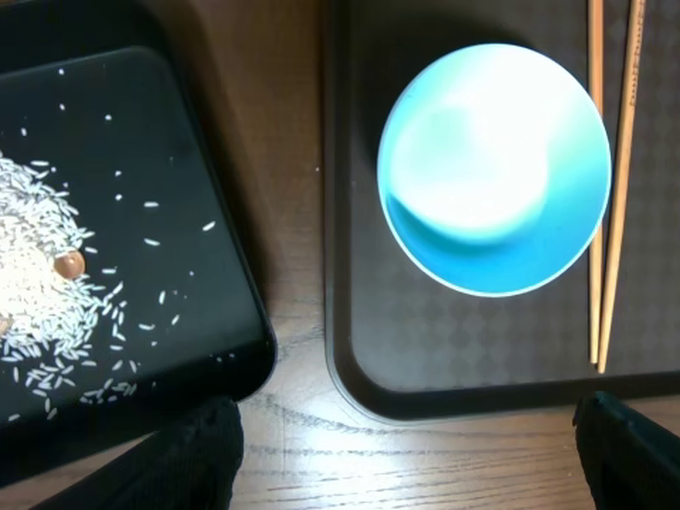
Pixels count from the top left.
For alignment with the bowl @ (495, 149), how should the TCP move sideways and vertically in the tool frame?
right: 52mm, then up: 11mm
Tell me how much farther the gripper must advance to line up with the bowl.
194mm
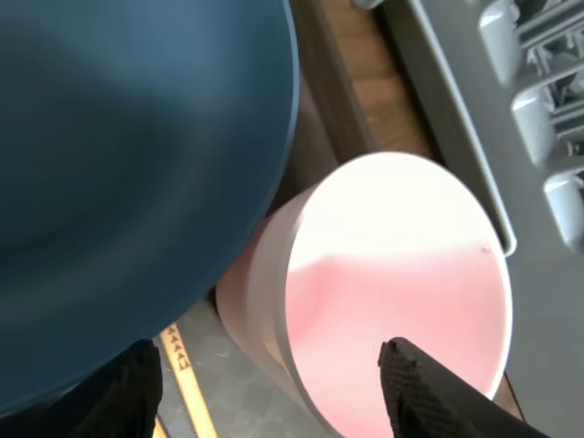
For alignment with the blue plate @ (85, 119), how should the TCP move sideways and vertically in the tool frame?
left: 70mm, then up: 40mm
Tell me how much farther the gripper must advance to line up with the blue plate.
83mm
